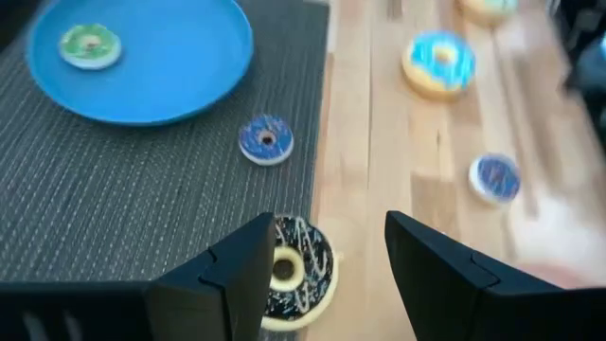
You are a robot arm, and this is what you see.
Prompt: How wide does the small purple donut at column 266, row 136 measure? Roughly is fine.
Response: 49 millimeters.

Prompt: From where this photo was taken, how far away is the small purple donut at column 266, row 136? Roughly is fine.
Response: 288 millimeters.

